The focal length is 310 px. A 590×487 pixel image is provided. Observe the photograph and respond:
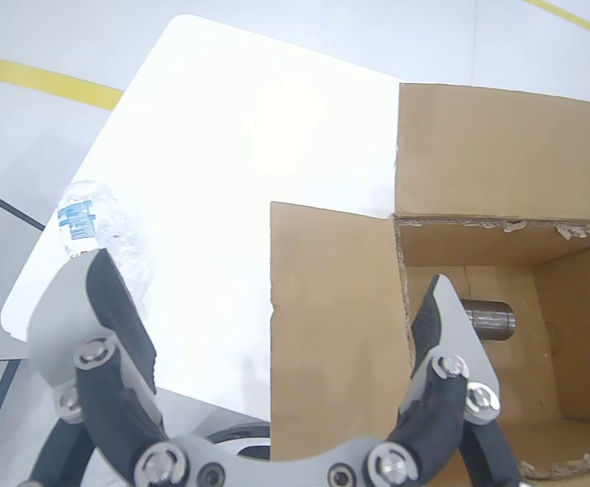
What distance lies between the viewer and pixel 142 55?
50.38 inches

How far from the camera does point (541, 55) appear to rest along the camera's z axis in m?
1.640

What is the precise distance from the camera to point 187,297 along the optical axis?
1.337ft

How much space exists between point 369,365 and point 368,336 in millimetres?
22

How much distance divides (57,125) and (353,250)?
1.344 metres

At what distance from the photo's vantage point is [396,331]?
262mm

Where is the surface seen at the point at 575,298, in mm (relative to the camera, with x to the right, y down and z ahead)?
(392, 76, 426)

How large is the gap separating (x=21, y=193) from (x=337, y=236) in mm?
1258

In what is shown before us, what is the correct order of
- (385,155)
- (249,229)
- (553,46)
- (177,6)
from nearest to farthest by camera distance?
(249,229)
(385,155)
(177,6)
(553,46)

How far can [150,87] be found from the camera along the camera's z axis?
501 mm

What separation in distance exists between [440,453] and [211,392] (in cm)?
36.1

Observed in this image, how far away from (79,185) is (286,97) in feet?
1.133

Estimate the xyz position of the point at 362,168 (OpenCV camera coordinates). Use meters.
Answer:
(0.106, -0.118, 0.506)

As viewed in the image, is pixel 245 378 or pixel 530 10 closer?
pixel 245 378

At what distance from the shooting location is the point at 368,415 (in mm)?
236

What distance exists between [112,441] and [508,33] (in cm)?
228.9

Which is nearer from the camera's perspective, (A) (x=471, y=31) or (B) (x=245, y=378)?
(B) (x=245, y=378)

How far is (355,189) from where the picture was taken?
0.493 meters

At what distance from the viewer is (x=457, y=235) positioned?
1.139 ft

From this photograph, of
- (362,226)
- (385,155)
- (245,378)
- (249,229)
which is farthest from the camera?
(385,155)

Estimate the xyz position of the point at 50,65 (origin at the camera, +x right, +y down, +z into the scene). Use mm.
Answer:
(-989, -726, 1209)

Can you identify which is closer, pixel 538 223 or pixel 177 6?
pixel 538 223

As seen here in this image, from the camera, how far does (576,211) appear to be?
0.321m
